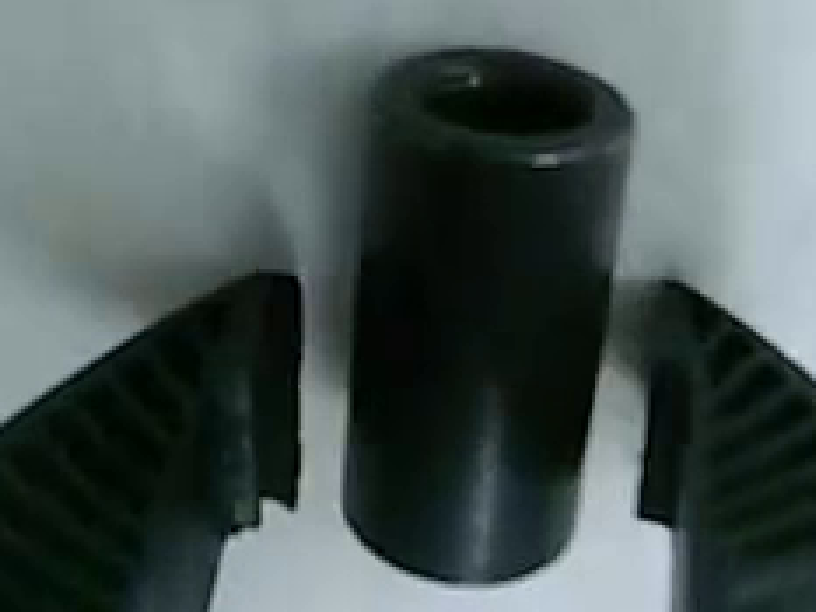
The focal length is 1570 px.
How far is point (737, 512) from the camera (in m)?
0.102
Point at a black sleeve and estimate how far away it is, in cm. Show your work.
Position in the image: (488, 319)
Edge pixels: (461, 580), (507, 51)
Apparent span = √((507 − 461)² + (580 − 51)²) = 531 px
Actual span ≈ 4.4 cm
Distance = focal length × actual span / apparent span = 1570 × 4.4 / 531 = 13.0 cm
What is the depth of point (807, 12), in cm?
13.0
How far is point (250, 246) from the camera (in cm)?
14.1
